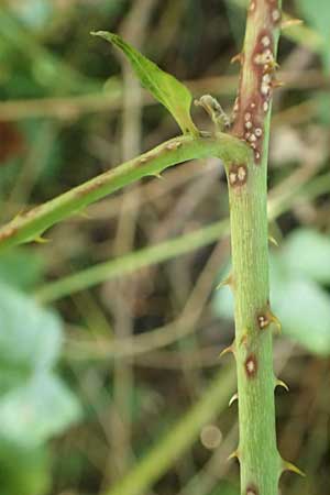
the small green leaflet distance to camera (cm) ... 25.4
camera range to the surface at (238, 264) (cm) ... 25.4
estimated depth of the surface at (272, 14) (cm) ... 26.8
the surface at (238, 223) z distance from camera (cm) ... 25.3
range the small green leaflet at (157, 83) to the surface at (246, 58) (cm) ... 2.1
